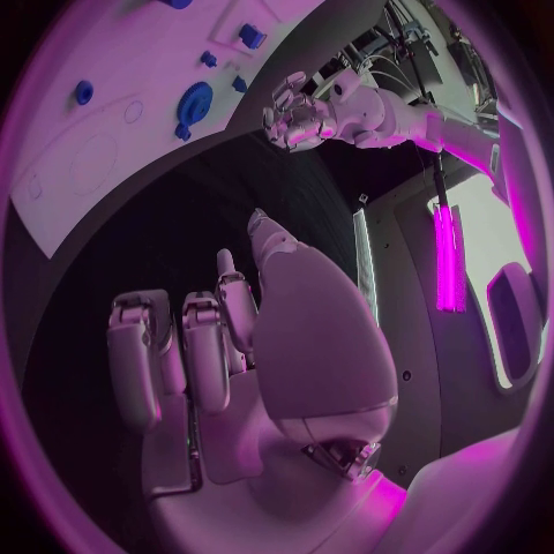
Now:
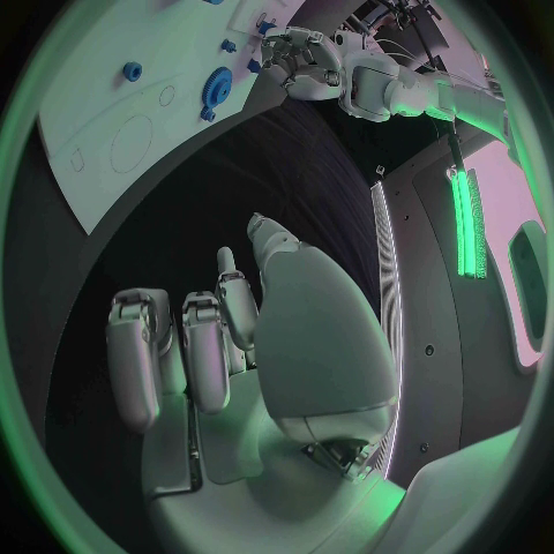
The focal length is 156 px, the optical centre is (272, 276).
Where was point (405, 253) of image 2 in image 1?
[384, 281]
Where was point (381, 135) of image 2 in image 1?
[366, 162]
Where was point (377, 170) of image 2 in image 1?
[361, 198]
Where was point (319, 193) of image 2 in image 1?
[301, 218]
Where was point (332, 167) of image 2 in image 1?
[317, 193]
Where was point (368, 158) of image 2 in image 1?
[352, 184]
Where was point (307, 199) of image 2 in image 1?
[289, 223]
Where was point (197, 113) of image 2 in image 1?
[171, 131]
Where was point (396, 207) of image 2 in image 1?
[377, 235]
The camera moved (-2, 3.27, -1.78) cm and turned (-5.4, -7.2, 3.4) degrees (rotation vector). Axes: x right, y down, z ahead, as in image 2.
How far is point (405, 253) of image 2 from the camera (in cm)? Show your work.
Match in image 1: (384, 281)
Lens distortion: too large to triangulate
Depth by eye ~ 144.9 cm
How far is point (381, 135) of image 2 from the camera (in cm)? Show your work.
Match in image 1: (366, 162)
Lens distortion: too large to triangulate
Depth by eye ~ 199.5 cm
